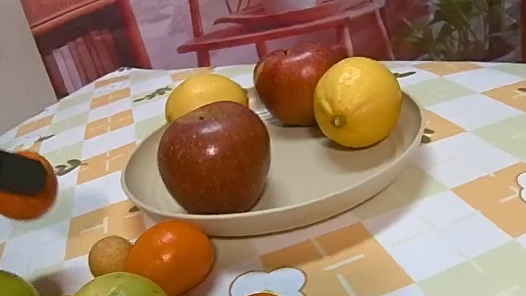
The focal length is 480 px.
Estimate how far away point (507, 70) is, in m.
0.38
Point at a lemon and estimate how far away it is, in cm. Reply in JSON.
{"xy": [359, 97], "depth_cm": 26.6}
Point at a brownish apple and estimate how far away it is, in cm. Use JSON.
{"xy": [215, 152], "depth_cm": 23.2}
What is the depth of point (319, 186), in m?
0.27
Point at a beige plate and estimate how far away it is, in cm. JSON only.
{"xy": [317, 180], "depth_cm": 27.8}
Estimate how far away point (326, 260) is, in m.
0.22
